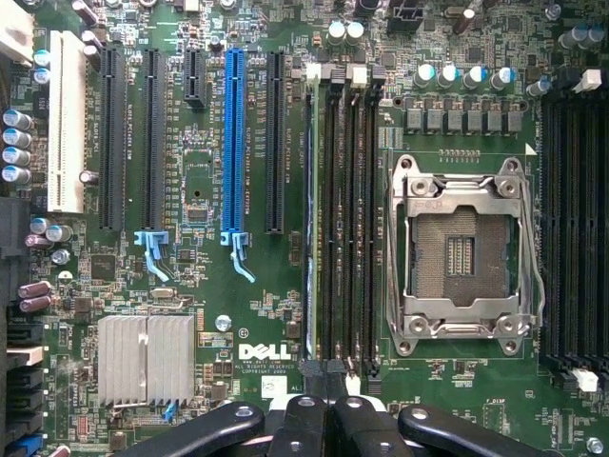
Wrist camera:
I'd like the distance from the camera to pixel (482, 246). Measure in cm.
Around 19.5cm.
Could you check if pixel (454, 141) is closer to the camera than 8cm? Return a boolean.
False
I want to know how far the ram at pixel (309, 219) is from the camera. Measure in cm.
Around 18.9cm.
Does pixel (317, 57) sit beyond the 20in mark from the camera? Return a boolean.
False
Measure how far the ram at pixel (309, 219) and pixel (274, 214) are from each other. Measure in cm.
Around 1.8cm.
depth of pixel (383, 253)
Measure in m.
Around 0.194m.
